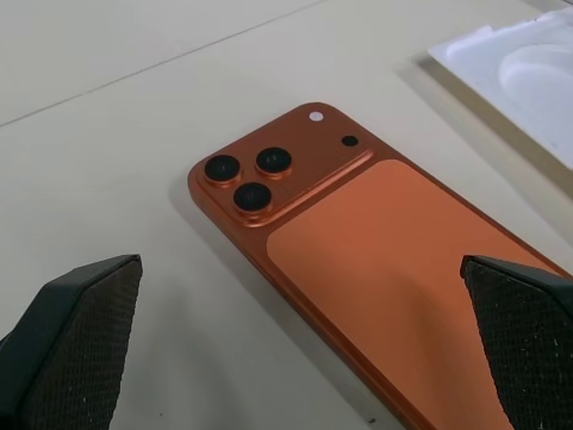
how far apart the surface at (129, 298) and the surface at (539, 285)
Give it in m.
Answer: Straight line: 0.075 m.
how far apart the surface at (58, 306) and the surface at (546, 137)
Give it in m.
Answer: Straight line: 0.209 m.
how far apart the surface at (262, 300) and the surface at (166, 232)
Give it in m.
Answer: Straight line: 0.048 m.
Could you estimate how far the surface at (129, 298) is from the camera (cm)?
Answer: Its depth is about 9.4 cm.
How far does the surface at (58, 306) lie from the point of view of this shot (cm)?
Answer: Maybe 6.8 cm.
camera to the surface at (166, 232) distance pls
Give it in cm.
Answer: Maybe 18.2 cm.
